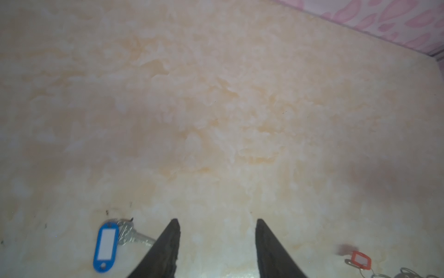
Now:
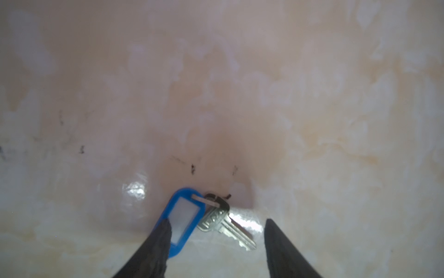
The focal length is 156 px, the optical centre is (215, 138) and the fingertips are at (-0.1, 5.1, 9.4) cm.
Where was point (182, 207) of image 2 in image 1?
[106, 235]
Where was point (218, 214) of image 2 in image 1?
[128, 230]
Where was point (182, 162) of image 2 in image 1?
[100, 211]
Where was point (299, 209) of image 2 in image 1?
[176, 210]
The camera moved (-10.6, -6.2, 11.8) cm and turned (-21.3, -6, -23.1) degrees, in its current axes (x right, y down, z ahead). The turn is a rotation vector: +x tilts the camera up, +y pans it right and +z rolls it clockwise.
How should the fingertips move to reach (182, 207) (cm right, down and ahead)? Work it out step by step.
In image 1: (106, 235)
Lens distortion: small, but non-square pixels can throw off triangulation
Estimated depth ≈ 9.7 cm
Right of the camera ≈ -2.1 cm
Down from the camera ≈ 4.0 cm
Offset = (right, down, depth) − fingertips = (-2.1, 4.0, 9.7) − (-0.1, 5.1, 9.4) = (-2.0, -1.1, 0.3) cm
Is that point where the fingertips would close? maybe
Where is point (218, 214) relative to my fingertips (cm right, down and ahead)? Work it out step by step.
In image 1: (128, 230)
Lens distortion: small
Corrected for the turn = (128, 230) rotated by (21.3, 6, 23.1) degrees = (141, 131)
Shift in y = 131 − 214 = -83 px
Pixels from centre = 131 − 138 = -7 px
Depth = (focal length × move down − pixels from centre × move ahead) / shift = (156 × (-6.2) − (-7) × 11.8) / (-83) = (-967.2 − (-82.6)) / (-83) = -884.6 / (-83) = 10.7 cm
Right of the camera ≈ 0.2 cm
Down from the camera ≈ 4.8 cm
Offset = (right, down, depth) − fingertips = (0.2, 4.8, 10.7) − (-0.1, 5.1, 9.4) = (0.3, -0.3, 1.3) cm
Is that point where the fingertips would close? maybe
